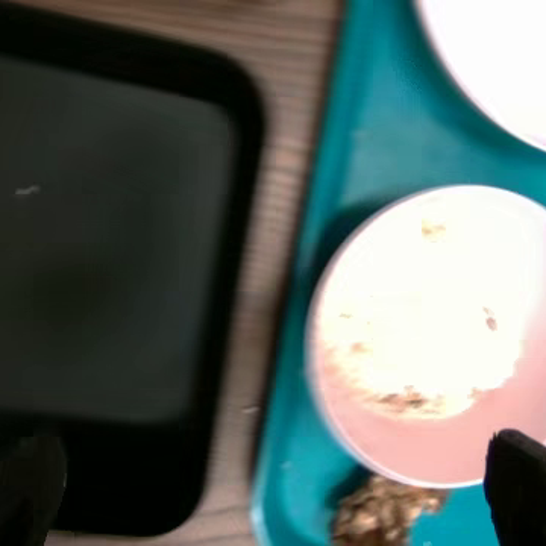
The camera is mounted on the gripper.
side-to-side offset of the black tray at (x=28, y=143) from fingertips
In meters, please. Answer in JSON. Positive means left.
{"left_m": 0.102}
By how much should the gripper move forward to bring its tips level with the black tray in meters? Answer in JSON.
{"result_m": 0.134}
